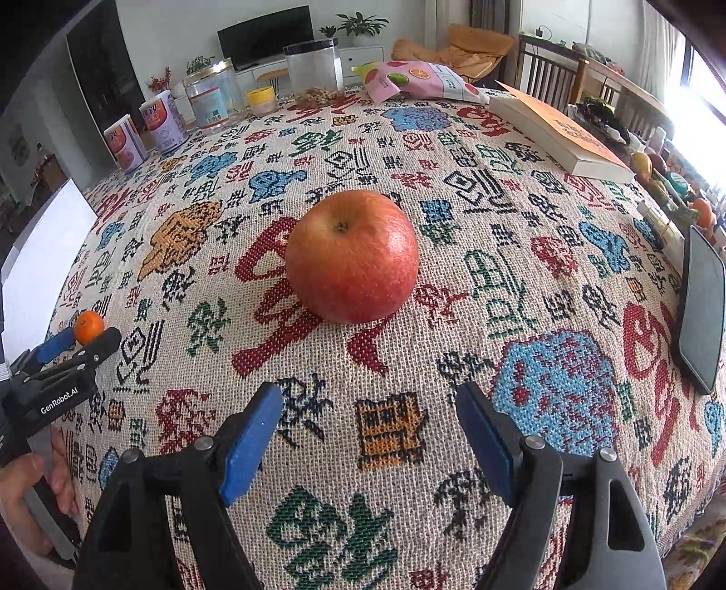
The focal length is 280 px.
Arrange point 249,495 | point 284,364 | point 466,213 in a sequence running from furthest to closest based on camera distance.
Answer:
point 466,213, point 284,364, point 249,495

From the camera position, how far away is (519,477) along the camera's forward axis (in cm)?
5.9

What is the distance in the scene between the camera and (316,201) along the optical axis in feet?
0.66

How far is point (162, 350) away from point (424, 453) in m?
0.17

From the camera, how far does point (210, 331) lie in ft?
0.51

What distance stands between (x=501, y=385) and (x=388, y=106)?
389mm

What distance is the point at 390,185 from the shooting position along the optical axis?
0.675 ft

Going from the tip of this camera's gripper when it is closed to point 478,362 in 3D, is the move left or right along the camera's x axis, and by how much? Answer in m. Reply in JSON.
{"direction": "right", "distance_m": 0.057}

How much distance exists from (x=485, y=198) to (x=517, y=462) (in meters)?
0.20

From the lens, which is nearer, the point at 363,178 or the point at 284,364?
the point at 284,364

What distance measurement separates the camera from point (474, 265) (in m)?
0.17

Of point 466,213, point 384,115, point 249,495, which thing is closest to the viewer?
point 249,495

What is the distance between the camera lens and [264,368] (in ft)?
0.47

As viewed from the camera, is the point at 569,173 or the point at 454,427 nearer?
the point at 454,427

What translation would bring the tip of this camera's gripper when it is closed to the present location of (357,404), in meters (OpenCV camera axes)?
(-0.005, 0.008, 0.000)

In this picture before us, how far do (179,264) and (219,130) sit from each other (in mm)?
322

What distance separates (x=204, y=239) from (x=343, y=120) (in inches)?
9.42

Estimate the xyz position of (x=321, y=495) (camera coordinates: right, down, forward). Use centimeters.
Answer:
(-2.1, 8.4, 10.8)

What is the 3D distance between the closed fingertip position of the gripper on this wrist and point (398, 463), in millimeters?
38

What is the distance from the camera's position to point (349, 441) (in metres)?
0.12

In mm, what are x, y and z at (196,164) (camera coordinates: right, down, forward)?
(-231, -201, 289)

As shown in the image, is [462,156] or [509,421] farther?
[462,156]

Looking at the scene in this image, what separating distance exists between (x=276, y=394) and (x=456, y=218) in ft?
0.55

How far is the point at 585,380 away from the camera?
4.73 inches

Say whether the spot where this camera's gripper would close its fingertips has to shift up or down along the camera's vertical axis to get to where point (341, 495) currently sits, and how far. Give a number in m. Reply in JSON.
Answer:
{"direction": "down", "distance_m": 0.046}

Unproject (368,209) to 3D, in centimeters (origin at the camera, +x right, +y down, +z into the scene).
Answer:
(0.1, -4.5, 11.6)

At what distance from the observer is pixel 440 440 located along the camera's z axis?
0.12 meters
